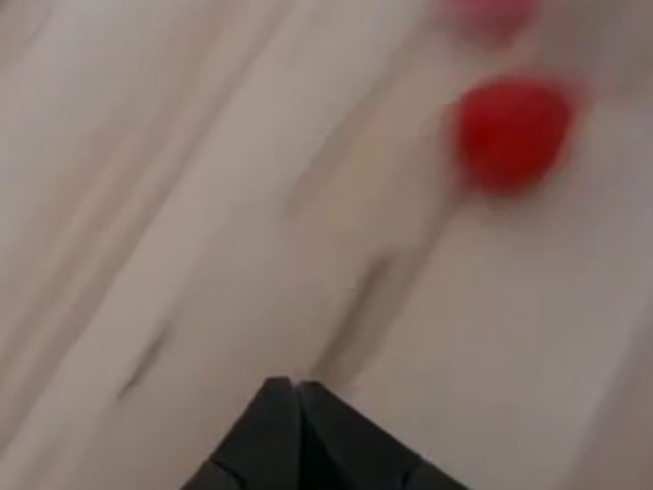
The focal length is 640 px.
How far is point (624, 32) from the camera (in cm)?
14.7
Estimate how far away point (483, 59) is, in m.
0.16
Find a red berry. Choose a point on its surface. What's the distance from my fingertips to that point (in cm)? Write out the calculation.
Where the fingertips would meet: pixel (294, 417), depth ≈ 11.0 cm
Red berry: pixel (516, 112), depth ≈ 12.8 cm
Ahead = object depth - fingertip depth = 12.8 - 11.0 = 1.8 cm
Right of the fingertips ≈ 4.7 cm
Down from the fingertips ≈ -5.8 cm
Straight-line distance = √(ahead² + right² + down²) = √(1.8² + 4.7² + (-5.8)²) = 7.7 cm
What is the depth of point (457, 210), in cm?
14.6
